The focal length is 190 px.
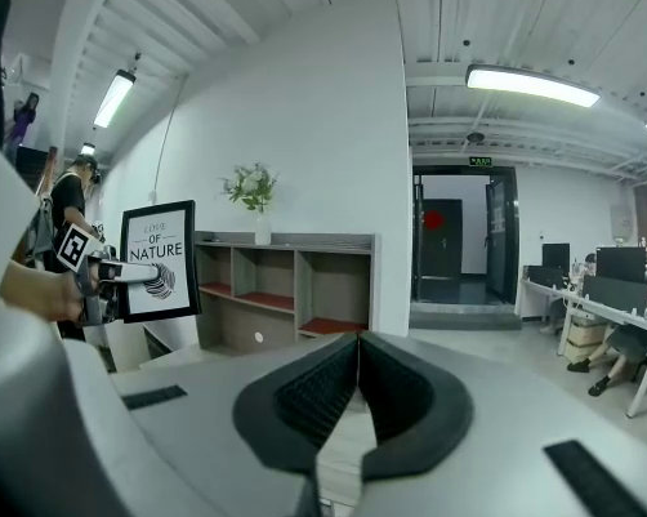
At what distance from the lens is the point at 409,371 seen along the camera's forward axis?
7.2 centimetres

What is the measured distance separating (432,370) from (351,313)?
0.675m

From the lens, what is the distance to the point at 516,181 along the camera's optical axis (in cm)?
195.8

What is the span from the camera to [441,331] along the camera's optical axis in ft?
8.184

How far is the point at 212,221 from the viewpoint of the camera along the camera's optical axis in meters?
1.032

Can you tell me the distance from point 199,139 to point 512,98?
2.853m

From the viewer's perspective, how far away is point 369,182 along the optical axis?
0.654 m

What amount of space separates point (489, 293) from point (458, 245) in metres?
1.066

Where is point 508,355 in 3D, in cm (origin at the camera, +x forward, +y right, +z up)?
(156.1, 206.8, -122.3)

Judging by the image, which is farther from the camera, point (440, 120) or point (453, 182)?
point (453, 182)

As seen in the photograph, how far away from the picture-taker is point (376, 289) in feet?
1.896

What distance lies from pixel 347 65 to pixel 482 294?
3.796 metres

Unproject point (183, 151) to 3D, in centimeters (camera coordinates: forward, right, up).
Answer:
(119.1, -106.2, 74.1)

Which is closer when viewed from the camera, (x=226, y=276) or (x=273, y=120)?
(x=273, y=120)

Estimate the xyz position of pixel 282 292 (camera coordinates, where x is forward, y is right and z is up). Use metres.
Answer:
(0.850, -0.176, -0.145)

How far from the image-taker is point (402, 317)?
2.096 feet

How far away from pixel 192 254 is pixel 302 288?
408 mm

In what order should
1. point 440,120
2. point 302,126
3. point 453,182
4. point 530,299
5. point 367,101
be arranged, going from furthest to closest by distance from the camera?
1. point 453,182
2. point 530,299
3. point 440,120
4. point 302,126
5. point 367,101

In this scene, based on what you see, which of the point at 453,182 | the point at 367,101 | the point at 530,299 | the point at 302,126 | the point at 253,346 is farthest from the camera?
the point at 453,182

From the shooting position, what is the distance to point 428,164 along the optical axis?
2.724 m

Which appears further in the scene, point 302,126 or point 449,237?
point 449,237

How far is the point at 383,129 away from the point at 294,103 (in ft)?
1.570

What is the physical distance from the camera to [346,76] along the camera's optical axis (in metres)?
0.656
